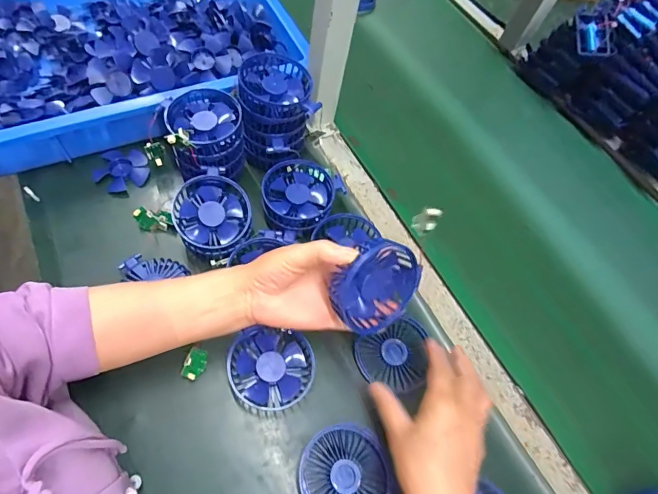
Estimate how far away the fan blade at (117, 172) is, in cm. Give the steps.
Edges: (92, 172), (150, 171)
True size ≈ 7.9 cm
Size in the image = √((150 − 92)² + (172 − 171)²) = 58 px
Focal length ≈ 410 px
Distance from the camera = focal length × true size / size in the image = 410 × 7.9 / 58 = 55.8 cm
